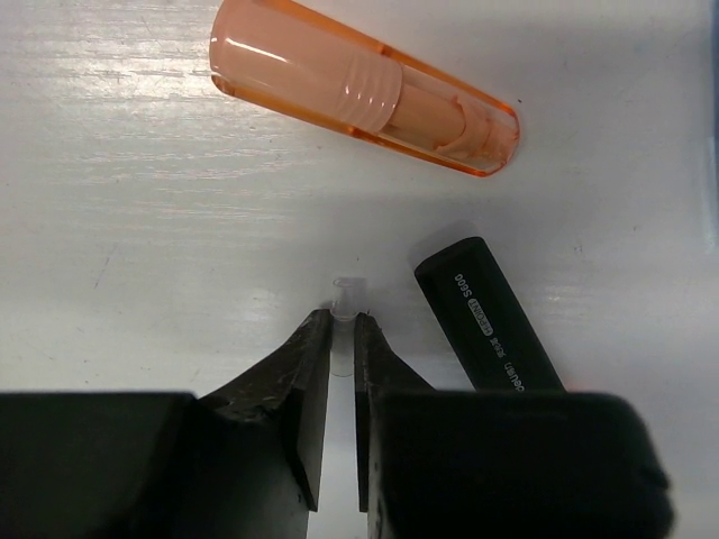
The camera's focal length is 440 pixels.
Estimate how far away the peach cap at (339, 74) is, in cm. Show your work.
True span ≈ 8.5 cm
Opposite edges: (211, 31), (519, 136)
Apparent span = sqrt((519 - 211)^2 + (136 - 31)^2) = 325 px
Depth = focal length * true span / apparent span = 440 * 8.5 / 325 = 11.5 cm
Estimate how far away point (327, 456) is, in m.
0.117
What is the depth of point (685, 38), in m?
0.120
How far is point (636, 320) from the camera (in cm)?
15.2
